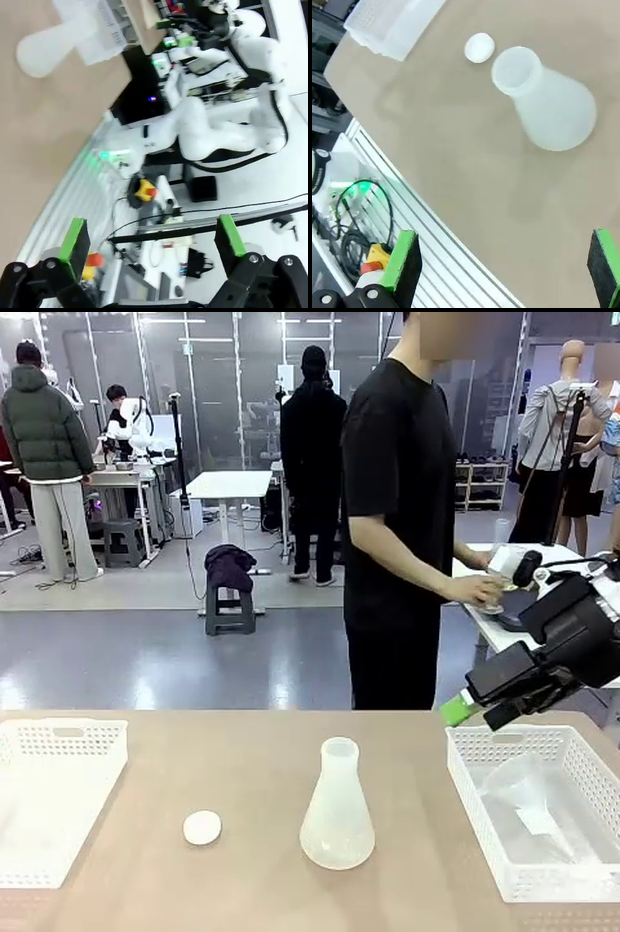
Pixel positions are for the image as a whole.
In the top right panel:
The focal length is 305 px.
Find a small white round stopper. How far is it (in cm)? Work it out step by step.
Position in the image: (478, 46)
Edge pixels: (468, 59), (491, 37)
Apparent span = √((491 − 468)² + (59 − 37)²) = 32 px
True span ≈ 5.5 cm
Distance from the camera = focal length × true span ÷ apparent span = 305 × 5.5 ÷ 32 = 52.4 cm
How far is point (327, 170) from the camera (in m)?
0.71
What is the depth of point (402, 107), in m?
0.58
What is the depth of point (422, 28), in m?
0.58
